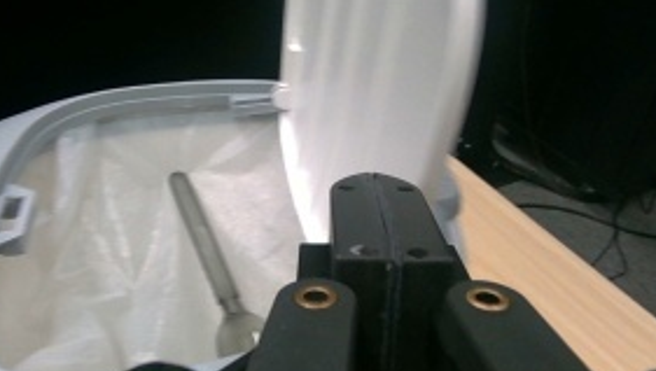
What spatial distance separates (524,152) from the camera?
1.711 m

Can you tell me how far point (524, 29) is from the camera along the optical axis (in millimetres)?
1481

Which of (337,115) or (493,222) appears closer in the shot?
(337,115)

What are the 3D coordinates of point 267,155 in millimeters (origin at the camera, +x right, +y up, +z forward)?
(-34, 17, 284)

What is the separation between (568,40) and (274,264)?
1.485 m

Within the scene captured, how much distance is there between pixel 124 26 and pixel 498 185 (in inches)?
48.63

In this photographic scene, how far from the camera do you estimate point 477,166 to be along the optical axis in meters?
1.684

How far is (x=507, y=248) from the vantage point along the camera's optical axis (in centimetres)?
53.4

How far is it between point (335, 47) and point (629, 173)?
1.580 metres

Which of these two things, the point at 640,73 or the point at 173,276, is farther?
the point at 640,73

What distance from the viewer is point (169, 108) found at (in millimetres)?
273

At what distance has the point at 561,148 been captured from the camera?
5.350 feet

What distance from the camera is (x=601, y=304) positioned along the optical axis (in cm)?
48.4

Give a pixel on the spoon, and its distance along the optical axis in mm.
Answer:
(211, 257), 267 mm

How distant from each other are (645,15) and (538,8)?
267 mm

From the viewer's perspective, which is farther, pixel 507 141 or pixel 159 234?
pixel 507 141

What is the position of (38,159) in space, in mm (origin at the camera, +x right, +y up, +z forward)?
(-136, 12, 235)

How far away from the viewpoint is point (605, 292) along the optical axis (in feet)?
1.629
